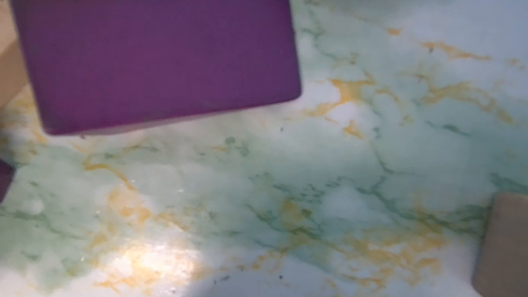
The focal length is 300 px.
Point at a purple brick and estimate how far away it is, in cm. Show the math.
Pixel: (136, 55)
Edges: (25, 63), (294, 43)
Apparent size = √((294 - 25)² + (63 - 43)²) = 270 px
Actual size ≈ 6.3 cm
Depth = focal length · actual size / apparent size = 300 · 6.3 / 270 = 7.0 cm
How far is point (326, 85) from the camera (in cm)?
8.8
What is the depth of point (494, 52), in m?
0.085
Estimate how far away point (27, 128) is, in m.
0.093
